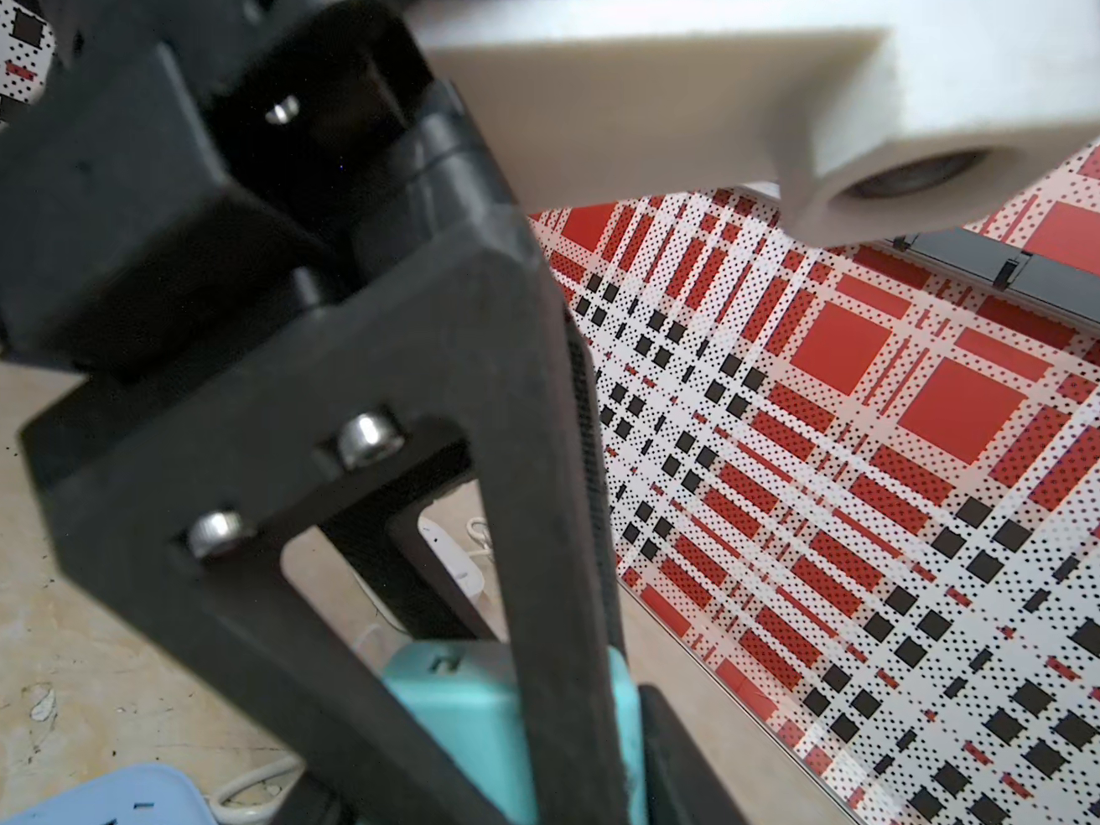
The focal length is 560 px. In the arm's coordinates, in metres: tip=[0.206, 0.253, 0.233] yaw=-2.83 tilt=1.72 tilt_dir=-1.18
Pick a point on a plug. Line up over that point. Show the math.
Plug: pixel (456, 738)
Spot straight below the gripper: (488, 731)
Gap right in the picture: about -0.010 m
Gap up in the picture: about -0.015 m
Picture right, in the arm's axes = (cos(yaw), sin(yaw)) = (cos(-2.83), sin(-2.83)) = (-0.952, -0.307)
Picture up, in the arm's axes = (-sin(yaw), cos(yaw)) = (0.307, -0.952)
Move = gap right * picture right + gap up * picture up = -0.010 * (-0.952, -0.307) + (-0.015) * (0.307, -0.952) = (0.005, 0.017) m
Target = tip + move = (0.206, 0.253) + (0.005, 0.017) = (0.211, 0.270) m
Length of the move = sqrt(0.005^2 + 0.017^2) = 0.018 m
Lined up before the move (within 0.02 m)? 0.018 < 0.02, so yes
